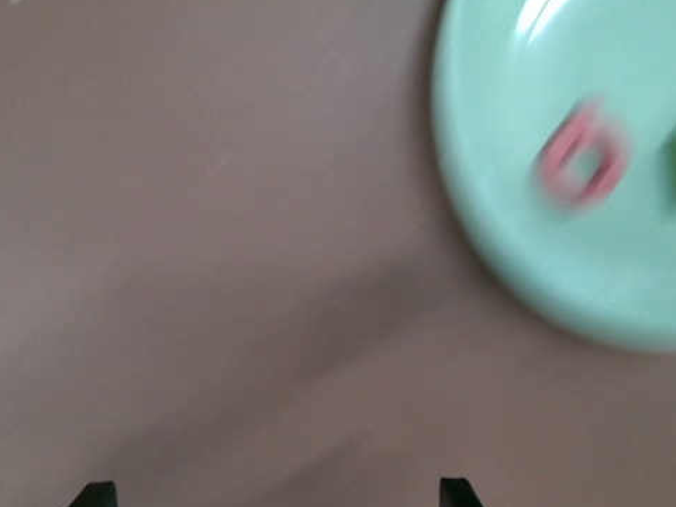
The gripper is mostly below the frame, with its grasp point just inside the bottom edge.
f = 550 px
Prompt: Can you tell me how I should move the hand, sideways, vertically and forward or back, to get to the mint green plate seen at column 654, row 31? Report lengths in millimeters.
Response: Right 146 millimeters, then up 156 millimeters, then forward 67 millimeters.

